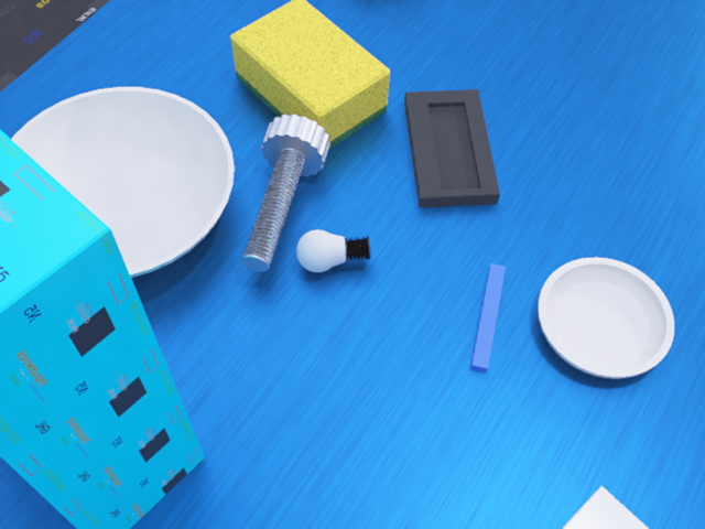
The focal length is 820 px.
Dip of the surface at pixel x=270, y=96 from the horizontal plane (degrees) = 89
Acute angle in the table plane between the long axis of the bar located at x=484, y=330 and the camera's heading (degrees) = 12
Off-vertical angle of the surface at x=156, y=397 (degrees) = 0
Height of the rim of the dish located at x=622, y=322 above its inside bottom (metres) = 0.009
